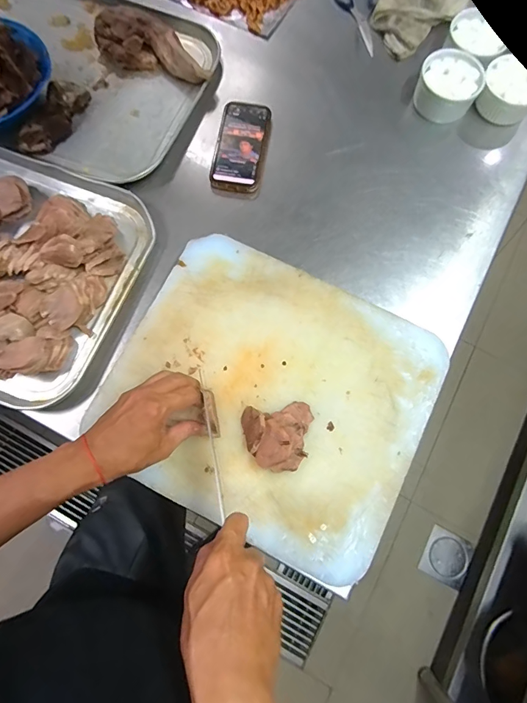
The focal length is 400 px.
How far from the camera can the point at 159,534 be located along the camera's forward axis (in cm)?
61.9

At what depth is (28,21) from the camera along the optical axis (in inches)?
29.52

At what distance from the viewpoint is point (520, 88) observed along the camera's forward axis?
66.3 centimetres

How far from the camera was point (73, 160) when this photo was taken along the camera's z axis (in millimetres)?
667

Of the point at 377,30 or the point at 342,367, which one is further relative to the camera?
the point at 377,30

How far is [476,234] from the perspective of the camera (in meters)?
0.650

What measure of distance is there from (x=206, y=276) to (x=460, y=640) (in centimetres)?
129.1

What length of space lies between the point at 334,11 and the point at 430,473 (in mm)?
1337

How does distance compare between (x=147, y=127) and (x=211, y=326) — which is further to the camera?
(x=147, y=127)

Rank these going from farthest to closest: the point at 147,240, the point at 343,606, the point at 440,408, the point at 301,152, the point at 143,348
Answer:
the point at 440,408
the point at 343,606
the point at 301,152
the point at 147,240
the point at 143,348

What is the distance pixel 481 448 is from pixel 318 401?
1154 mm

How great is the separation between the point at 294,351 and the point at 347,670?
1.252m

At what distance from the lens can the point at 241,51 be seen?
0.739 meters

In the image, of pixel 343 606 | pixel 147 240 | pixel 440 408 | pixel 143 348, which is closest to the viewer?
pixel 143 348

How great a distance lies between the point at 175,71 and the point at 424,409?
0.682 meters

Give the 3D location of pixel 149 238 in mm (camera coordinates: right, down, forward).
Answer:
(-176, -175, 624)

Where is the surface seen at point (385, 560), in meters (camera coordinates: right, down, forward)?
(0.403, 0.688, 1.332)

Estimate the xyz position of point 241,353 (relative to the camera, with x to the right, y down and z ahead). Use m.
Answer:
(-0.030, 0.002, 0.540)

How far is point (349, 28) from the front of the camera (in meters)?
0.758

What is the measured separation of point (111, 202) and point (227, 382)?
13.92 inches

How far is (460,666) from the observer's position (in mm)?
1137

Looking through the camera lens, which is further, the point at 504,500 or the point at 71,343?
the point at 504,500

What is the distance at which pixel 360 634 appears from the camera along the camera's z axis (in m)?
1.264
